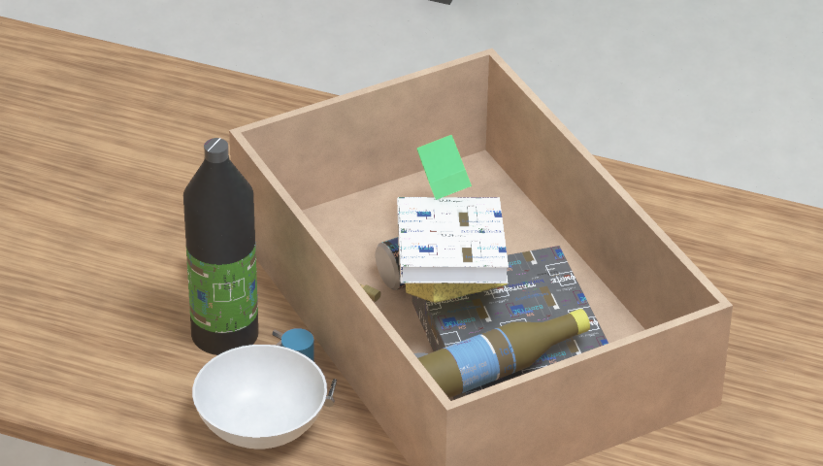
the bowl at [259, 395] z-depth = 11.1 feet
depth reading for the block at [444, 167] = 11.5 feet
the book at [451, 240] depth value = 11.1 feet
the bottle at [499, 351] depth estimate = 10.8 feet
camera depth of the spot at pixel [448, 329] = 11.1 feet
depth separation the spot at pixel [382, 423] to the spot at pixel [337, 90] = 6.8 feet
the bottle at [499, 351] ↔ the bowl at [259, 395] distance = 1.0 feet
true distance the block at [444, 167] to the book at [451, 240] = 0.5 feet
